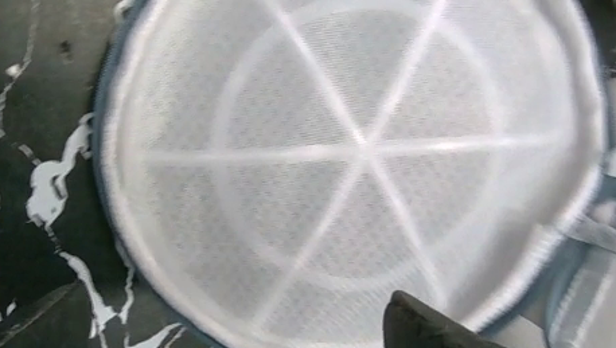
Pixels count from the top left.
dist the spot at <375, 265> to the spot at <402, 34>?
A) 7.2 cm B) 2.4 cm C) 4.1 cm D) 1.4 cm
A
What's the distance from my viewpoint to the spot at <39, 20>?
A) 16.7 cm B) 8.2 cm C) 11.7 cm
A
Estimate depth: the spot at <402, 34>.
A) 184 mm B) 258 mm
A
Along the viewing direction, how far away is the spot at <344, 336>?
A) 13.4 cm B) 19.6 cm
B
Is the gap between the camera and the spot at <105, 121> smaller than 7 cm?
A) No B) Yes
A
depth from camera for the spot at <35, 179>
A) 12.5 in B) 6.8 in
B
